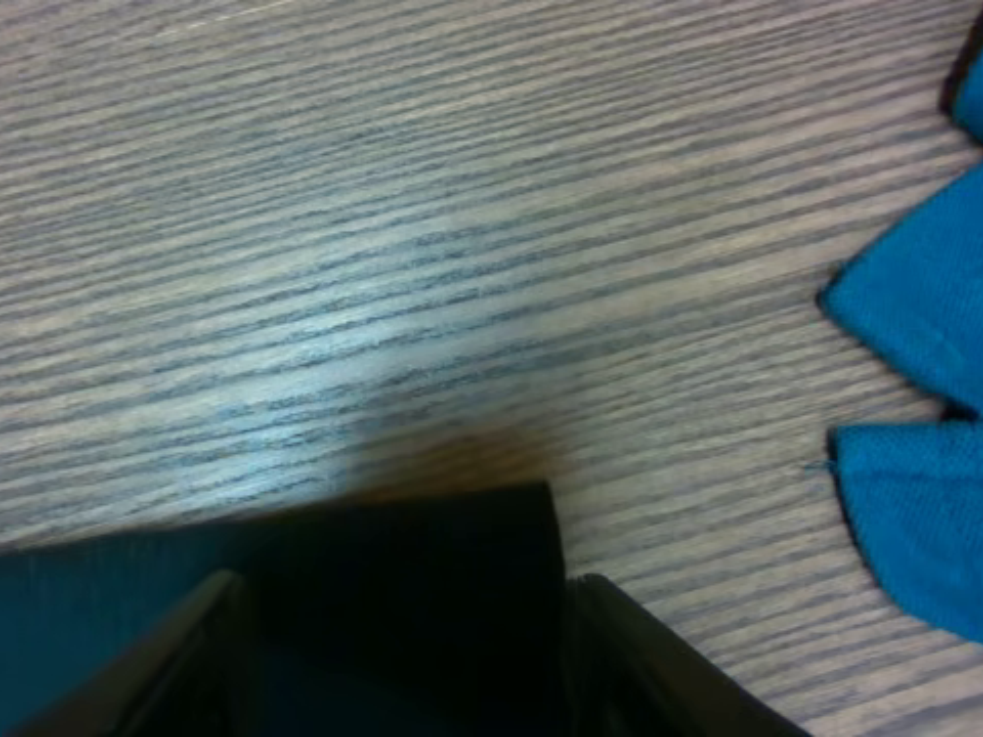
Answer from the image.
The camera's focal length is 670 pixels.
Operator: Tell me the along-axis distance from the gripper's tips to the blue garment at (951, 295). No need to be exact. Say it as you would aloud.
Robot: Five centimetres.
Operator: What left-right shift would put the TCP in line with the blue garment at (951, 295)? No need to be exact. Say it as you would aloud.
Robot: Right ten centimetres.
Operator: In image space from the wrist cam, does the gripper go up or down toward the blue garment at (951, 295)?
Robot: Up.
